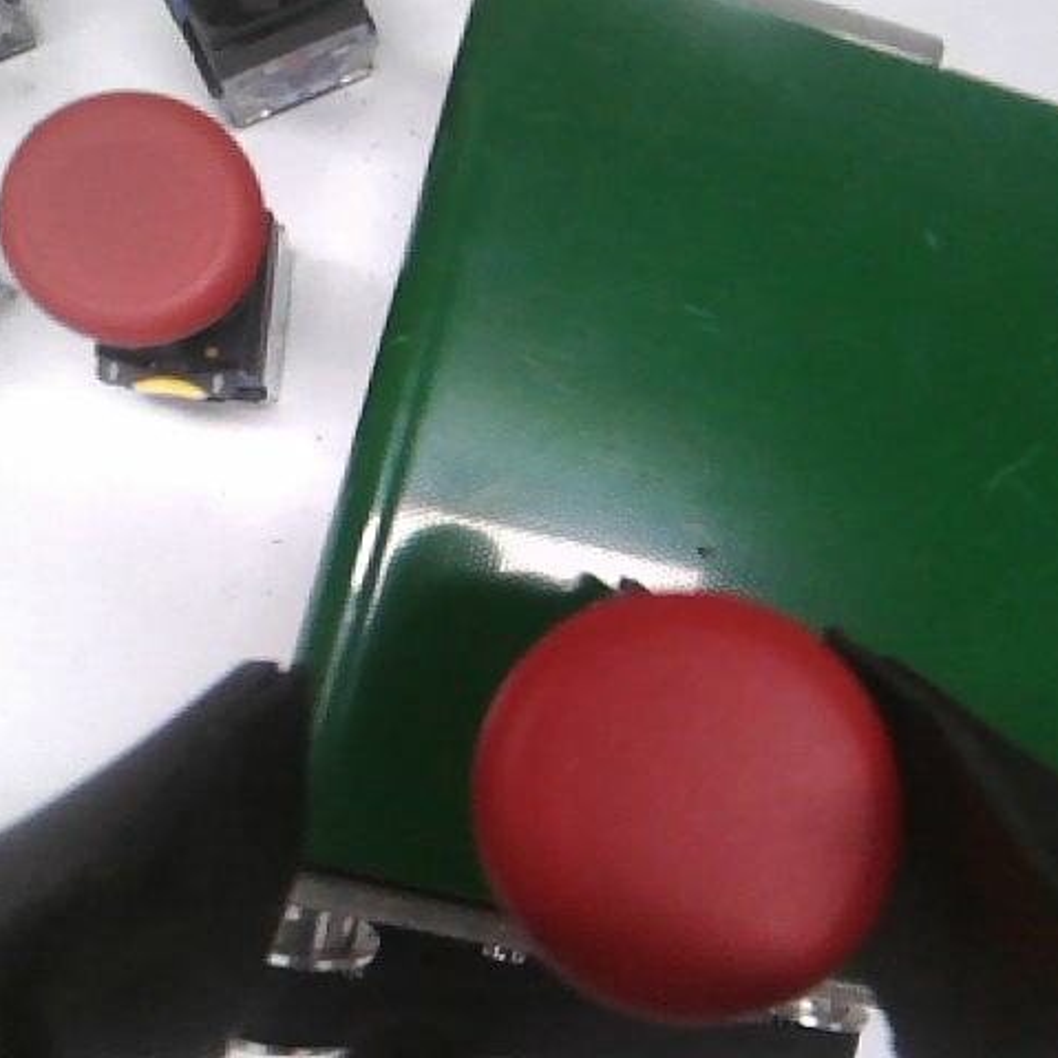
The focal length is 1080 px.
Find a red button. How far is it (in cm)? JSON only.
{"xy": [685, 787], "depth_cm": 9.8}
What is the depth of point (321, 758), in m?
0.163
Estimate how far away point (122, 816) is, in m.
0.082
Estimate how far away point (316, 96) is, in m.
0.242
